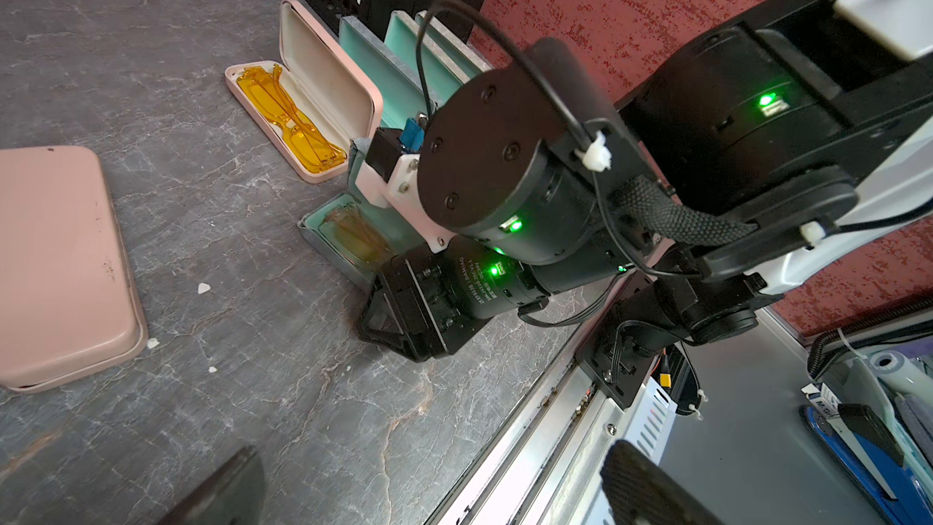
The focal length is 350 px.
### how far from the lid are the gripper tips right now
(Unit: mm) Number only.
208

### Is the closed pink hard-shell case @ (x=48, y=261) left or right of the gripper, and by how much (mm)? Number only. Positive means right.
-246

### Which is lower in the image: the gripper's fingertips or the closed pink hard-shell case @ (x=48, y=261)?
the gripper's fingertips

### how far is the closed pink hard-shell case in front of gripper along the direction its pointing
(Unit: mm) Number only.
134

